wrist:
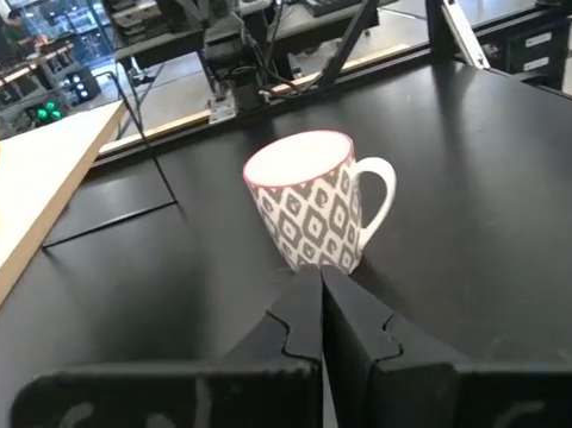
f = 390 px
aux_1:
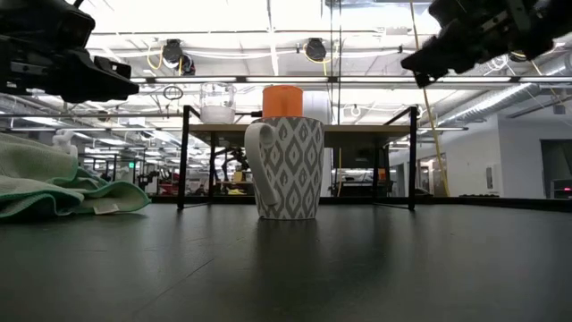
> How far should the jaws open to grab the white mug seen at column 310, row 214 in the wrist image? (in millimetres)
My estimate is 101mm.
